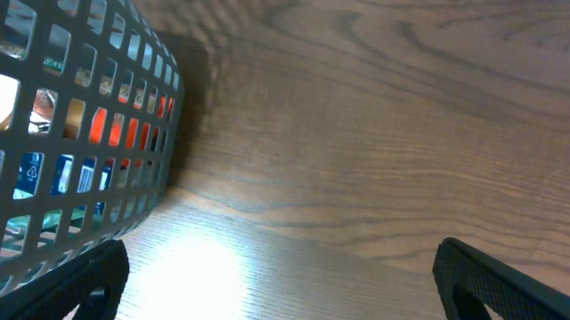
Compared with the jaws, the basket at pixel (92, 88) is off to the left.
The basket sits 191 millimetres from the camera.
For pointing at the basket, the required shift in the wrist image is up.
